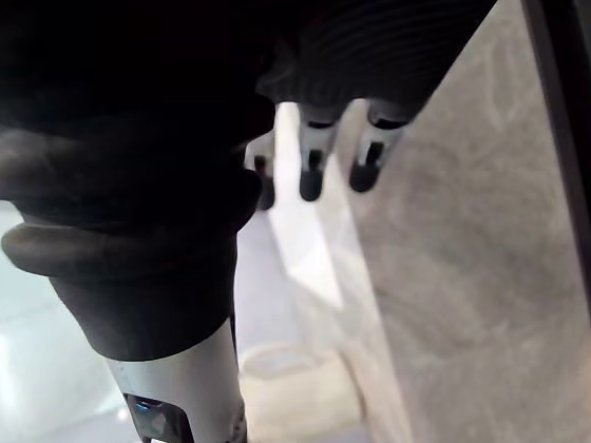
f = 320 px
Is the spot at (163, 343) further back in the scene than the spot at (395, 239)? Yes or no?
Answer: No
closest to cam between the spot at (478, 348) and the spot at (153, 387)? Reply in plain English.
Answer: In the comparison between the spot at (478, 348) and the spot at (153, 387), the closer to the camera is the spot at (153, 387).
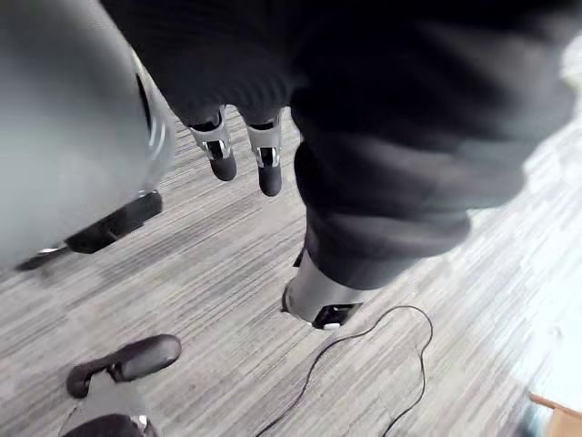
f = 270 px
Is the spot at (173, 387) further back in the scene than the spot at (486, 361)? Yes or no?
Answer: No
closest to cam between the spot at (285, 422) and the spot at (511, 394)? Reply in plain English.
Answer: In the comparison between the spot at (285, 422) and the spot at (511, 394), the closer to the camera is the spot at (285, 422).
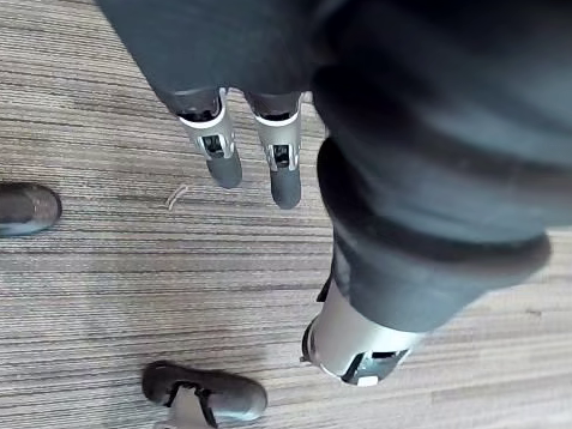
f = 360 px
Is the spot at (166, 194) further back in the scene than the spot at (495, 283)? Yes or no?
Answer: Yes
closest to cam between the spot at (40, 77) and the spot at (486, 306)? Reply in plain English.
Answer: In the comparison between the spot at (40, 77) and the spot at (486, 306), the closer to the camera is the spot at (40, 77).
